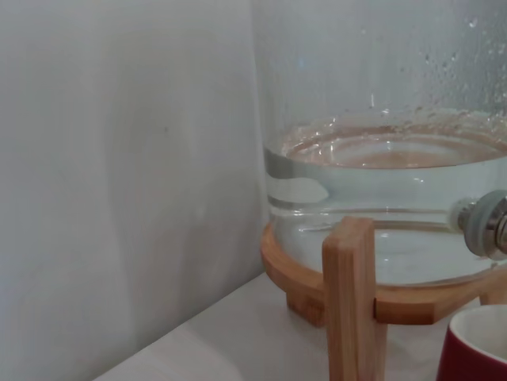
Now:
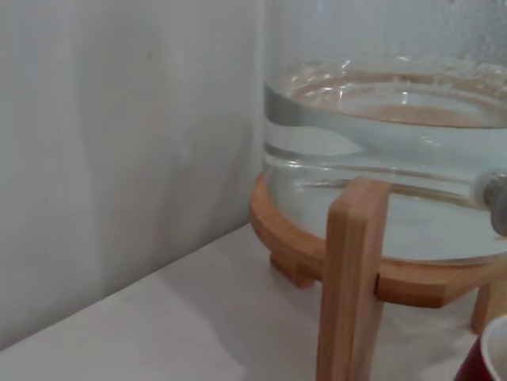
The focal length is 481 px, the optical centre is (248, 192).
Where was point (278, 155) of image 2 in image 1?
[281, 206]
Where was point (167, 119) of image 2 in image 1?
[182, 183]
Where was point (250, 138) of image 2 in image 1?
[259, 192]
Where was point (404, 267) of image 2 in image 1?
[397, 291]
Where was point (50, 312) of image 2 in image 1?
[89, 368]
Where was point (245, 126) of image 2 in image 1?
[252, 182]
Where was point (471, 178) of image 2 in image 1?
[447, 208]
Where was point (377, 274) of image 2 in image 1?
[374, 299]
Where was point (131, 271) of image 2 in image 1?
[160, 325]
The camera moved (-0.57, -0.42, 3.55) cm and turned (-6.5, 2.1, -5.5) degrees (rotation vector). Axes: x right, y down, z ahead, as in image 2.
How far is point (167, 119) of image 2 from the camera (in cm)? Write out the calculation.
In image 1: (182, 183)
Lens distortion: small
Corrected for the turn = (182, 183) rotated by (6.5, -2.1, 5.5) degrees = (167, 121)
Shift in y = 121 - 119 = 2 px, too small to triangulate
Depth by eye ≈ 33.8 cm
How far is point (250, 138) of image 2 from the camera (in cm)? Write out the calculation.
In image 1: (259, 192)
Lens distortion: small
Corrected for the turn = (259, 192) rotated by (6.5, -2.1, 5.5) degrees = (244, 137)
Shift in x = 244 - 250 = -6 px, too small to triangulate
Depth by eye ≈ 41.6 cm
